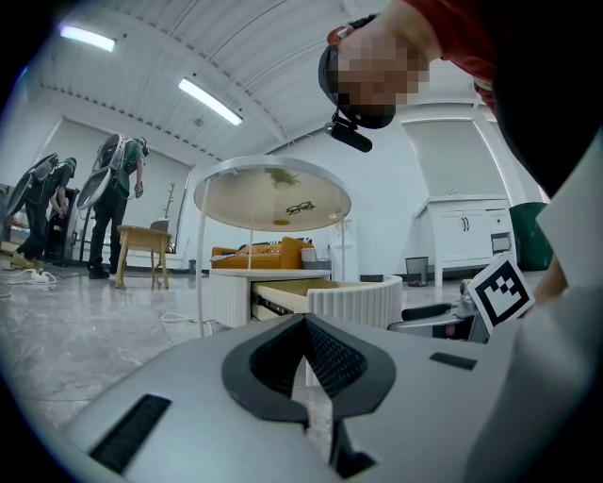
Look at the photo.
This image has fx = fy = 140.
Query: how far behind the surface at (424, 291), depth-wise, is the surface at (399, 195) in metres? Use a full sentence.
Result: The surface at (399, 195) is more remote from the camera than the surface at (424, 291) by 0.75 metres.
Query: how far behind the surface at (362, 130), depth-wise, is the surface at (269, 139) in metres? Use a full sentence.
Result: The surface at (269, 139) is more remote from the camera than the surface at (362, 130) by 0.72 metres.
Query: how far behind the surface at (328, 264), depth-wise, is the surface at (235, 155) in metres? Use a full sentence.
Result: The surface at (235, 155) is more remote from the camera than the surface at (328, 264) by 1.55 metres.
